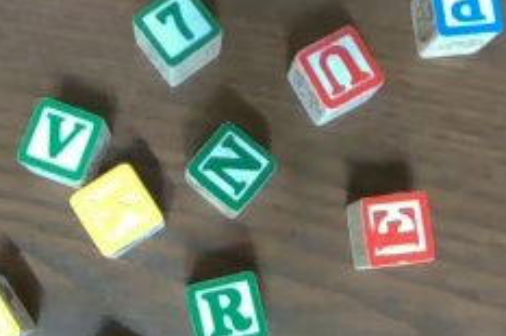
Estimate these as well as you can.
Prompt: How wide does the hand have to open to take the yellow-edged block at (111, 204)?
Response: roughly 2.9 centimeters

